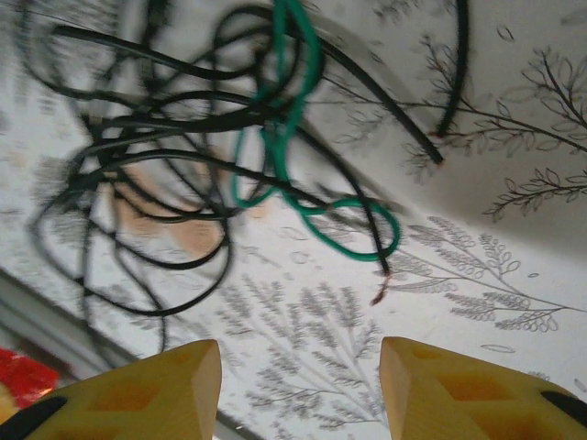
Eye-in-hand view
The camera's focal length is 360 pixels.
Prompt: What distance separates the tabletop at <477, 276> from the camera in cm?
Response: Close to 12.9 cm.

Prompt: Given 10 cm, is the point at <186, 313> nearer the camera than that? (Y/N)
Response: N

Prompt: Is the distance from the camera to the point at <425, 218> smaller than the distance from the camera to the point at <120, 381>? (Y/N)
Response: N

